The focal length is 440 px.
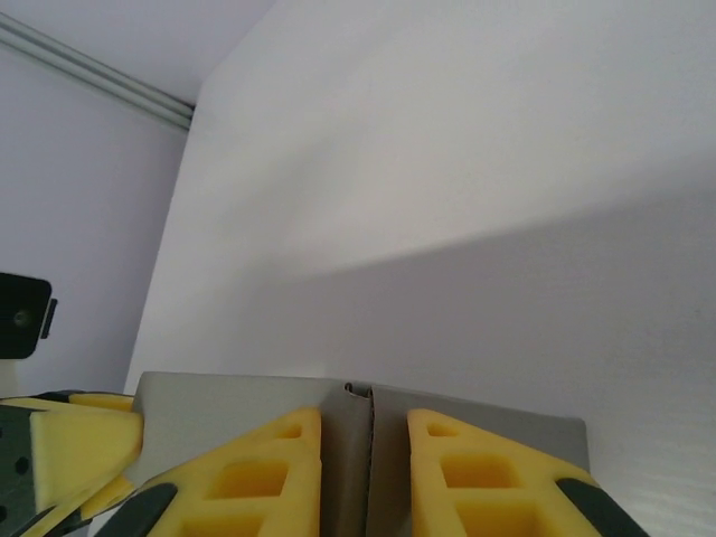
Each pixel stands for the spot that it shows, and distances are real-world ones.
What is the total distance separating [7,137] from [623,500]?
2.225ft

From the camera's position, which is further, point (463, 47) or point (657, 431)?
point (463, 47)

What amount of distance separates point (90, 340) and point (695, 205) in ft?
2.063

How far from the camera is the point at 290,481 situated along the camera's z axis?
0.212ft

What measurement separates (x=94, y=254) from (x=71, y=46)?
0.279m

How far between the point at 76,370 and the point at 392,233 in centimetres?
50.3

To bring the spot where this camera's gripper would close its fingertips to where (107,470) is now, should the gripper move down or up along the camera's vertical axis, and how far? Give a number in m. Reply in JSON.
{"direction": "down", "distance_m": 0.042}

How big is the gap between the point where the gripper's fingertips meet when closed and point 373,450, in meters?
0.012

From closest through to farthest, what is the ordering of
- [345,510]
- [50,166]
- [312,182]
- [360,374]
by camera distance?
[345,510], [360,374], [312,182], [50,166]

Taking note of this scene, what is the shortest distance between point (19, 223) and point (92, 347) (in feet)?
0.568

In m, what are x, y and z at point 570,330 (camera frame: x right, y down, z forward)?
(0.074, 0.022, 0.154)

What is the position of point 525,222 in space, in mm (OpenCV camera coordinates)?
(68, -19, 180)

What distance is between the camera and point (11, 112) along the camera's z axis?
52.7 cm

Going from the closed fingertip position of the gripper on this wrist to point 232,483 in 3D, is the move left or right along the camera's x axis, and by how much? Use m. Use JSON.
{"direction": "left", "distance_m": 0.022}

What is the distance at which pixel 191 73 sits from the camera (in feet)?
2.064

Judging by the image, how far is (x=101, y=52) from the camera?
0.587m

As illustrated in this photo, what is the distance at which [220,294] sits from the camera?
38.6cm

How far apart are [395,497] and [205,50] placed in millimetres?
656

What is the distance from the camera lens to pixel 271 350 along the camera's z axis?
0.976ft

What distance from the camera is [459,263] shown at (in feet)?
0.656

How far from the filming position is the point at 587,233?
15.9cm

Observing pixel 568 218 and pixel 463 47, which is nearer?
pixel 568 218

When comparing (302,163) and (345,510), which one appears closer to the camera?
(345,510)

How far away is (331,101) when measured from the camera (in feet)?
1.105

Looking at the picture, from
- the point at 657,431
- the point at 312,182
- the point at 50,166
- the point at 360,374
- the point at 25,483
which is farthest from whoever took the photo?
the point at 50,166

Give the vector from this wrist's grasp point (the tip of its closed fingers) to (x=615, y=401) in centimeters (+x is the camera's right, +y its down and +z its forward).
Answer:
(8.0, 0.7, 4.4)

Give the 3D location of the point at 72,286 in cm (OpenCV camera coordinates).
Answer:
(-36.7, 2.4, 55.1)
